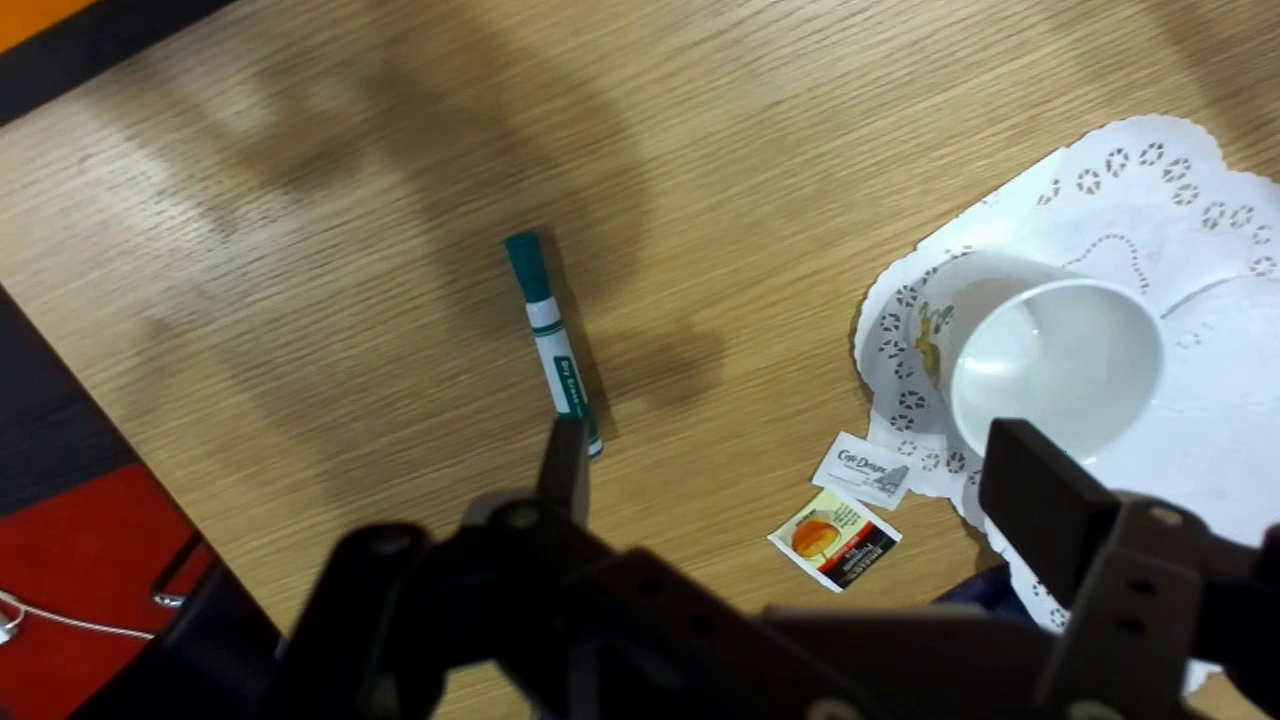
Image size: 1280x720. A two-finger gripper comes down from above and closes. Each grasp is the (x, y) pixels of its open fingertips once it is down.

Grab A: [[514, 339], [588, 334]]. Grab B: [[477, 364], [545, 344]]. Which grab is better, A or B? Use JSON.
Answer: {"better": "A", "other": "finger_hits_object"}

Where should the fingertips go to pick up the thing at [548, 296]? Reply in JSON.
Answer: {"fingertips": [[510, 325], [581, 309]]}

